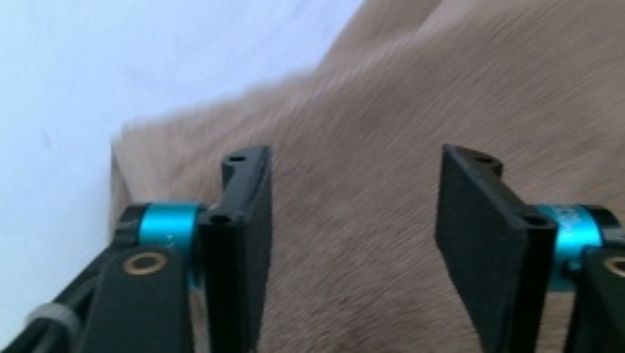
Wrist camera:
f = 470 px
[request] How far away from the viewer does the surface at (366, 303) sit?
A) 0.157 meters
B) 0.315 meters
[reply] A) 0.157 meters
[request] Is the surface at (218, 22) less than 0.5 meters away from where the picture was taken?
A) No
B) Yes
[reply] B) Yes
